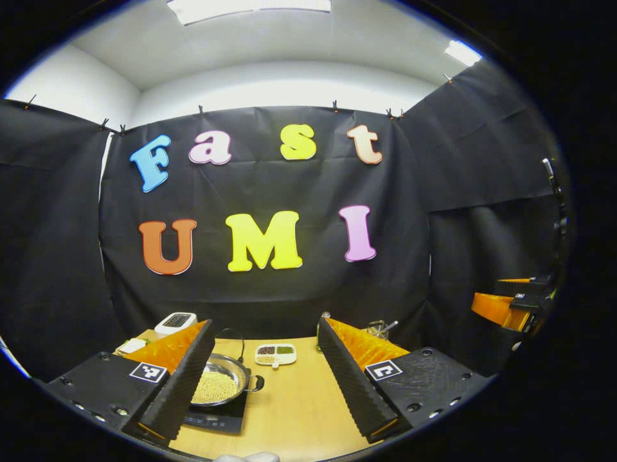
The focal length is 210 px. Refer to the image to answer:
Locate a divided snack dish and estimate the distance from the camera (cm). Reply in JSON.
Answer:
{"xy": [276, 353], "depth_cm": 64.3}

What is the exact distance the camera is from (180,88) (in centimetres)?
87.3

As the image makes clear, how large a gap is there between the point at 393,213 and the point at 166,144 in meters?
1.256

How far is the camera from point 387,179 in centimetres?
97.3

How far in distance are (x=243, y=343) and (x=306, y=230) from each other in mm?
631

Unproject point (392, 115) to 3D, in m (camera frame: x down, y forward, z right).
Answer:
(-0.898, 1.133, 0.633)

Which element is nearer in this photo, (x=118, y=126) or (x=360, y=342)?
(x=360, y=342)

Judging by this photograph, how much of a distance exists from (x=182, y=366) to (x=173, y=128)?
4.107 feet

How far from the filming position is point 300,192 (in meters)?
0.947

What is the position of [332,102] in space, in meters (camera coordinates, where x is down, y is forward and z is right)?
(-0.924, 1.068, 0.201)

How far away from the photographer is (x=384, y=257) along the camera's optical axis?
37.34 inches

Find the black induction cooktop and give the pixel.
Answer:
(218,421)

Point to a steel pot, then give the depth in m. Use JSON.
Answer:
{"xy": [216, 384], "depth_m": 0.378}

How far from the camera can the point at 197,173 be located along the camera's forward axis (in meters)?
0.846

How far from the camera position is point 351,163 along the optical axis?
0.979 meters

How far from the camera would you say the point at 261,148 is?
924mm

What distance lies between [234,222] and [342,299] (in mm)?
651

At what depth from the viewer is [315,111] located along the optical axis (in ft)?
3.333

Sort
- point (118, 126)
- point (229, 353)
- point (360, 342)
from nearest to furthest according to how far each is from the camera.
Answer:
point (360, 342) < point (229, 353) < point (118, 126)

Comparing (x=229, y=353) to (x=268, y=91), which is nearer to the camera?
(x=229, y=353)
